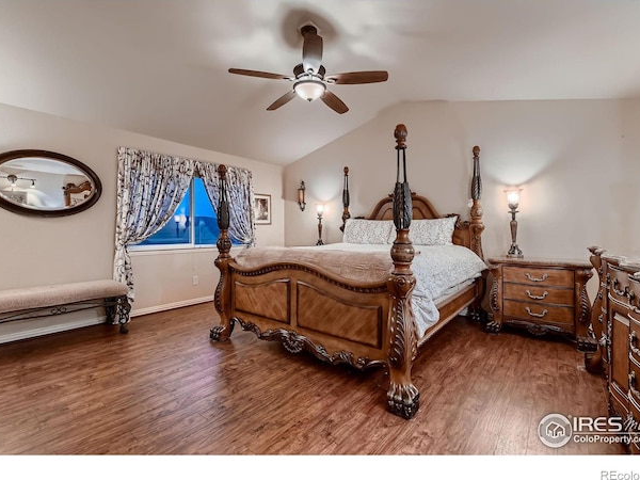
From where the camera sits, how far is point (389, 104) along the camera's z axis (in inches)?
173

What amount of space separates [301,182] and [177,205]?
221 cm

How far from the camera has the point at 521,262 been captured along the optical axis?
120 inches

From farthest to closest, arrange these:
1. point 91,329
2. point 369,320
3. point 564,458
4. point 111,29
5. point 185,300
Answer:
point 185,300 > point 91,329 > point 111,29 > point 369,320 > point 564,458

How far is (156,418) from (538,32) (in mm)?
3809

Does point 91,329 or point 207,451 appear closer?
point 207,451

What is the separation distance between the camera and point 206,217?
4922 mm

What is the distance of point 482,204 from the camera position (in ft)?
12.6

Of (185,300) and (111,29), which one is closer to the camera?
(111,29)

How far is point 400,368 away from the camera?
1.85 meters

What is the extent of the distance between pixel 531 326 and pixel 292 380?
249 cm

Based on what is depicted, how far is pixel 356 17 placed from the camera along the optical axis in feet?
8.12

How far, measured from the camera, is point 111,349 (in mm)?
2892

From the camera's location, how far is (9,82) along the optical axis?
2863 mm

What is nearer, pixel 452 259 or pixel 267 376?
pixel 267 376

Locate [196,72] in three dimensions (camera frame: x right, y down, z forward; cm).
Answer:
(-127, -174, 313)

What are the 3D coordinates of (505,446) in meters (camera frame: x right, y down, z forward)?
(0.94, 1.05, 1.49)

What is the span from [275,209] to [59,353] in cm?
374

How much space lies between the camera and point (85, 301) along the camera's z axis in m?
3.22

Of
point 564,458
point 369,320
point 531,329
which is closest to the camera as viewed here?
point 564,458

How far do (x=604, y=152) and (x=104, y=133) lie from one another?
18.9 ft

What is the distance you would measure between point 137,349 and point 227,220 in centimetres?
148

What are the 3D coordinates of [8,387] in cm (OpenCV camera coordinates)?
(-224, 106, 221)
